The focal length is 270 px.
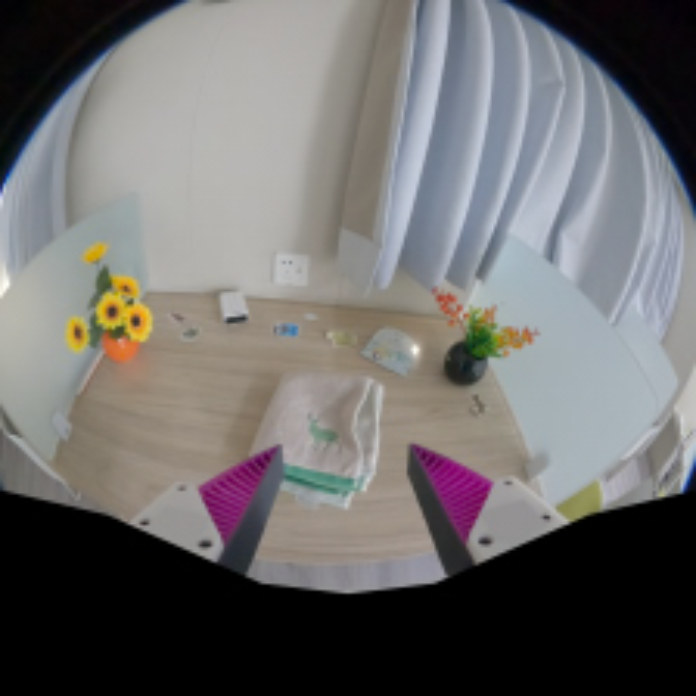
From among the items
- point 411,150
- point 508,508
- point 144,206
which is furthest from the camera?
point 144,206

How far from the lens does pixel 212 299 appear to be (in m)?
0.672

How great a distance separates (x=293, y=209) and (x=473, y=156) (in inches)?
16.22

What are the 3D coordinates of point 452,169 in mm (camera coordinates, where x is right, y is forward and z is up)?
(207, 428, 355)

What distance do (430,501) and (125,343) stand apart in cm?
59.8

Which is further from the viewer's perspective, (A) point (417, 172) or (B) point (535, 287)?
(B) point (535, 287)

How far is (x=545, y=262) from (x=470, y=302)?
33.4cm

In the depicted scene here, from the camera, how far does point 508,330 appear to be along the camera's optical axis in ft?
1.604

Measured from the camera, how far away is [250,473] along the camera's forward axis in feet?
0.381

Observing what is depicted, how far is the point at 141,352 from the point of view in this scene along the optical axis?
0.486 m

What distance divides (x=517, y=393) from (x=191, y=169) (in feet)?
3.045

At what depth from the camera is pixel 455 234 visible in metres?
0.504

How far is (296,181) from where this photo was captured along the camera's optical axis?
51.4 cm

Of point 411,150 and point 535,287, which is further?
point 535,287

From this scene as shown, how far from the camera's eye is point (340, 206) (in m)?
0.565

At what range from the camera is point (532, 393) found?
0.491 m

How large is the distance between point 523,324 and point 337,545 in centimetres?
57.6

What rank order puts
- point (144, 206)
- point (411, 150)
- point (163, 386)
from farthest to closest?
point (144, 206) → point (163, 386) → point (411, 150)

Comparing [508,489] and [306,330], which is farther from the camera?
[306,330]

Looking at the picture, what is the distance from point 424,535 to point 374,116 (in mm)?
729

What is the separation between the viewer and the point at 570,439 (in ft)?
1.178

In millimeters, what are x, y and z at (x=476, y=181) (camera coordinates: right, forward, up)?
(281, 463, 361)

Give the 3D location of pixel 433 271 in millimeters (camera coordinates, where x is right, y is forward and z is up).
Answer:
(188, 566, 166)
